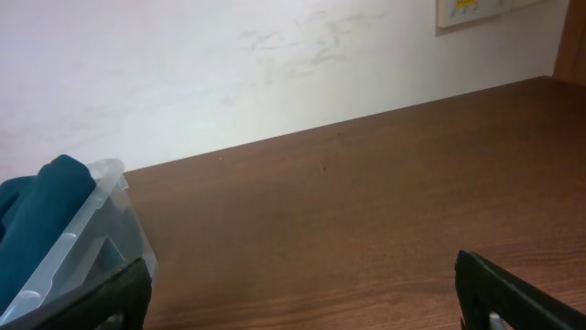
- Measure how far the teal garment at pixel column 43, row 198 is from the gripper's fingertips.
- 22.4 centimeters.
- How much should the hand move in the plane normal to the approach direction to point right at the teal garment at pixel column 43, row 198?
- Left 18.6 centimeters / down 4.4 centimeters.
